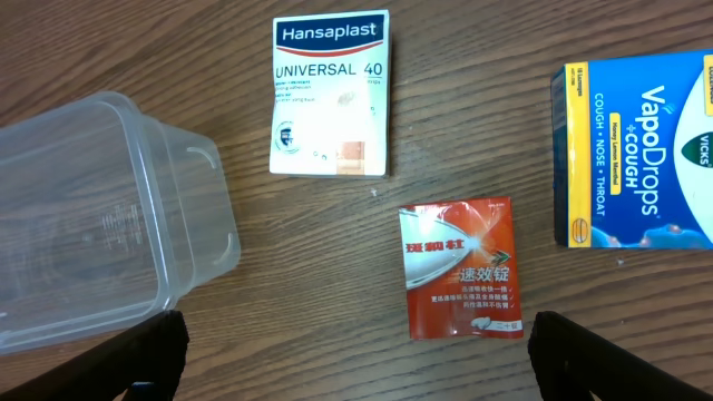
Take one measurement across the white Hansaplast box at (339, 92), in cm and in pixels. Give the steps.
Real size ≈ 7.6 cm
Endpoints: (275, 91), (388, 94)
Size in pixels = sqrt((388 - 275)^2 + (94 - 91)^2) = 113 px
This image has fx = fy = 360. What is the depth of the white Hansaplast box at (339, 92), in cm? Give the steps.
Distance = focal length * real size / size in pixels = 360 * 7.6 / 113 = 24.2 cm
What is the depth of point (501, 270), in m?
0.221
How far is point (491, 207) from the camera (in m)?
0.223
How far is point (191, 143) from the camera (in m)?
0.253
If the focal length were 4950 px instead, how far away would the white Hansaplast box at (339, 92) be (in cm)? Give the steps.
Distance = focal length * real size / size in pixels = 4950 * 7.6 / 113 = 332.9 cm
